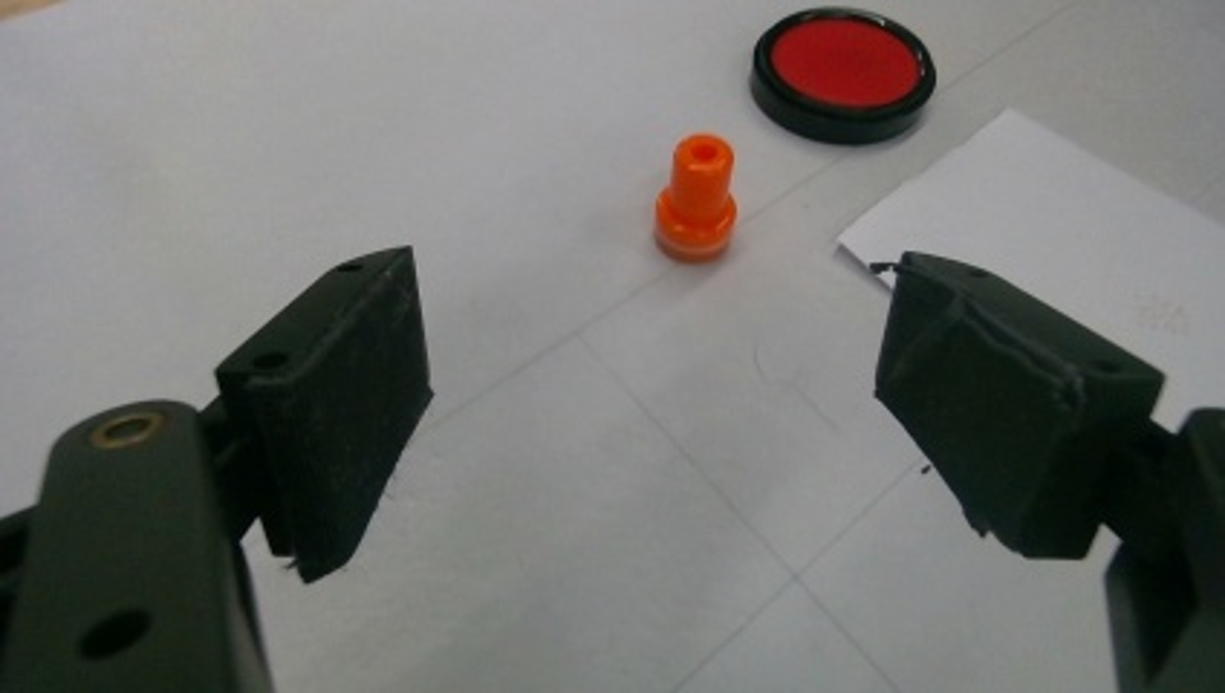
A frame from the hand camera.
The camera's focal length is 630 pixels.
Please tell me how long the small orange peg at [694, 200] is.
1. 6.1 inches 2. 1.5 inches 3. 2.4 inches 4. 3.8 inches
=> 2.
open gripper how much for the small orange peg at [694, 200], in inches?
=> 0.9 inches
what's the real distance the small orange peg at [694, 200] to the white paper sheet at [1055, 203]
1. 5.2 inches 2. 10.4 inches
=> 1.
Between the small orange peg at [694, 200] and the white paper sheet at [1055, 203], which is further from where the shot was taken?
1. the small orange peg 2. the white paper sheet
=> 2.
